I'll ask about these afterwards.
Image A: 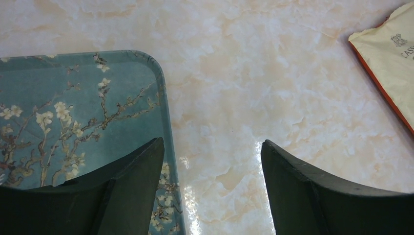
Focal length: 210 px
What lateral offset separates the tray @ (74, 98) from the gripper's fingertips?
18.4 centimeters left.

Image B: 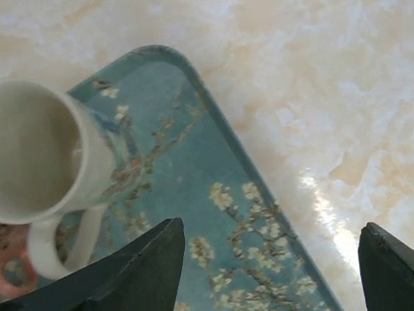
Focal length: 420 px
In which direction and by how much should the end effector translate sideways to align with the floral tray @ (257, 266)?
1.0 centimeters left.

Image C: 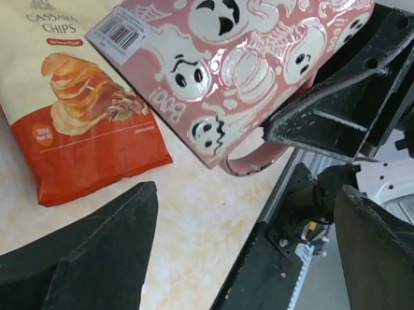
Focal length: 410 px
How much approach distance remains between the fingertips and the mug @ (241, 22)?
Approx. 5.5 centimeters.

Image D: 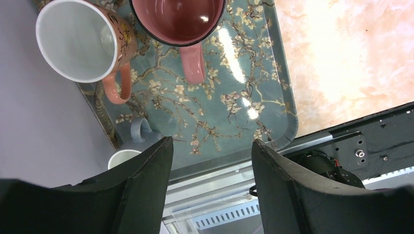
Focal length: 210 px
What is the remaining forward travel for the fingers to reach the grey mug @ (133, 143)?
Approx. 7.5 centimeters.

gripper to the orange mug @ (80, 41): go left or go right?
Left.

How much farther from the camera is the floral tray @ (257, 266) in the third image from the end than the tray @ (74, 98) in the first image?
10.8 centimeters.

